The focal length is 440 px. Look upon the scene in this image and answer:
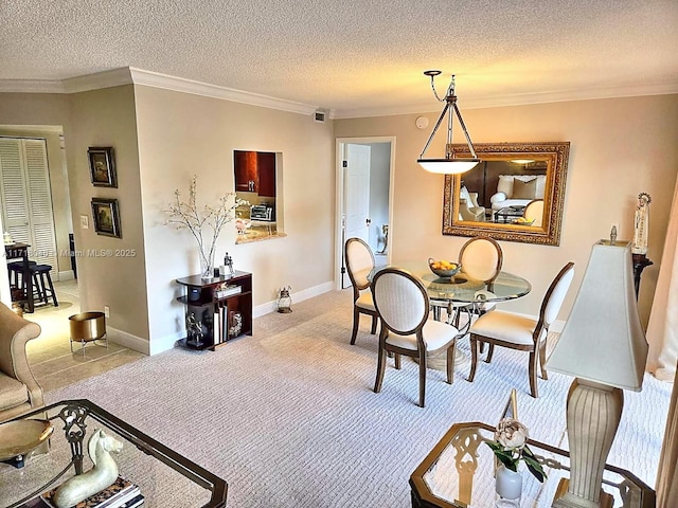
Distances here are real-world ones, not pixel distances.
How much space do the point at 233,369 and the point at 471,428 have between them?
224 centimetres

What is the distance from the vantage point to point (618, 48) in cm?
271

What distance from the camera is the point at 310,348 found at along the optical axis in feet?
13.8

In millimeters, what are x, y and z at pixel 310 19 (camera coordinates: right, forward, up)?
(-142, 2244, 1188)

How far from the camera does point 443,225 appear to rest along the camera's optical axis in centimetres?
518

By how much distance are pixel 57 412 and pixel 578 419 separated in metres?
2.64

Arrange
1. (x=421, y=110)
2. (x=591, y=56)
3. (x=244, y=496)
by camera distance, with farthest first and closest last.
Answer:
(x=421, y=110)
(x=591, y=56)
(x=244, y=496)

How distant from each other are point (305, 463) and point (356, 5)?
95.7 inches

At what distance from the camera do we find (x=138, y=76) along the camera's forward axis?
357 centimetres

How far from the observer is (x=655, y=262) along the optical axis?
403 cm

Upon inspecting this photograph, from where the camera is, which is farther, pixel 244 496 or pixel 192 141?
pixel 192 141

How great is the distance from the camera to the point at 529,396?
336 cm

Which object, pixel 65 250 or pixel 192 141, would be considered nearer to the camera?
pixel 192 141

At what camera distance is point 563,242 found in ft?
14.8

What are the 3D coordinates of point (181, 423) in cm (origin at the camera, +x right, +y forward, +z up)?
(-104, 294, -113)

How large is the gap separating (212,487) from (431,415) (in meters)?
1.77

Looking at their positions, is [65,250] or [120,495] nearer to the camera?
[120,495]

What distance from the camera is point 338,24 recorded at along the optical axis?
2326 mm

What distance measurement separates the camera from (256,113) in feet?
15.7

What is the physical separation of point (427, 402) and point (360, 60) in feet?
8.19

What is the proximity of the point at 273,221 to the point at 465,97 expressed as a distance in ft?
9.06

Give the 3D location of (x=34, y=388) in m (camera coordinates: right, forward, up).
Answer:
(-1.79, 2.61, -0.80)

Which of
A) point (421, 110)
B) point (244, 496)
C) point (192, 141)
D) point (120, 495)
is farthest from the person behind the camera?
point (421, 110)
